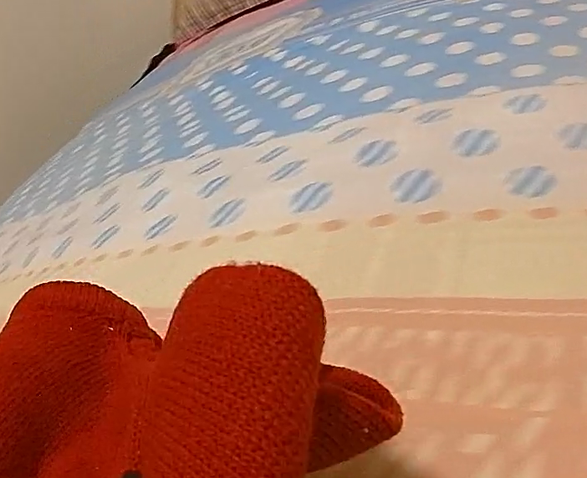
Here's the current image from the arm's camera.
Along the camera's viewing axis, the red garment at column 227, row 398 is 8.9 centimetres out.
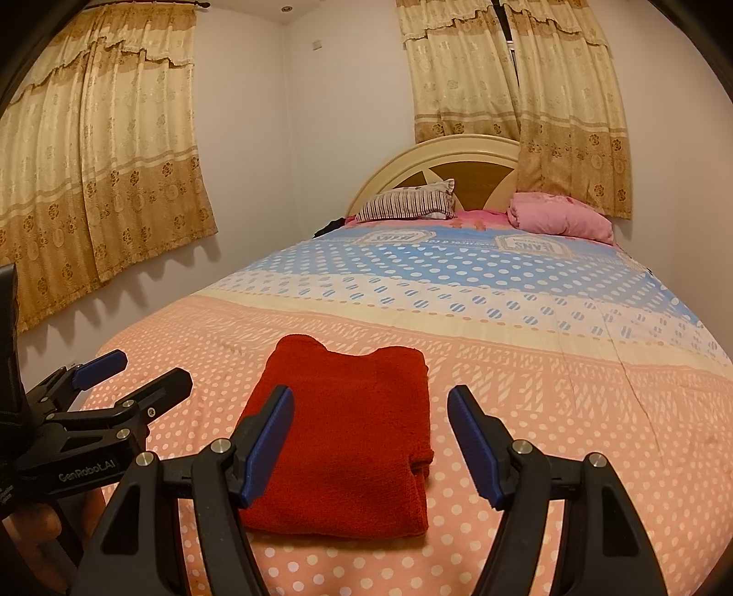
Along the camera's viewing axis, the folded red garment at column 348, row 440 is 21.4 centimetres out.
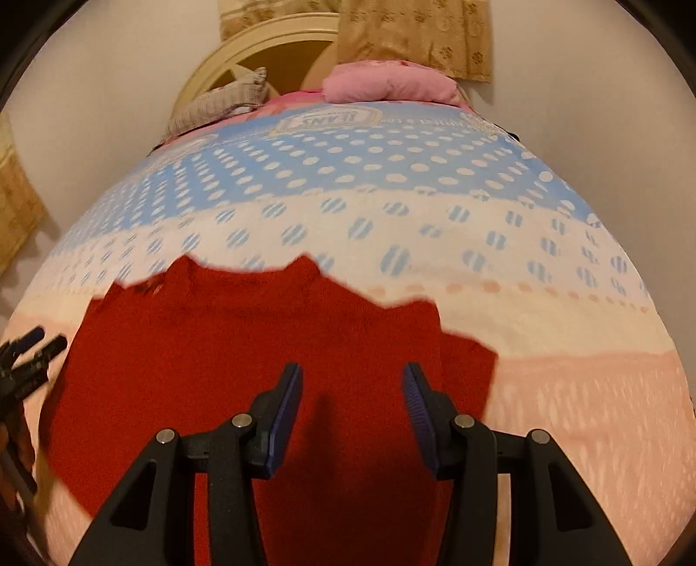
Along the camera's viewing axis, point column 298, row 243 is 26.8 centimetres out.
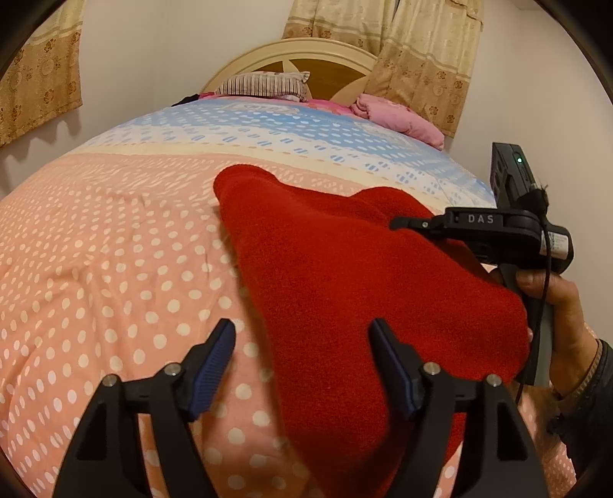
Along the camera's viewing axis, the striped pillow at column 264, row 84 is 118.9 centimetres out.
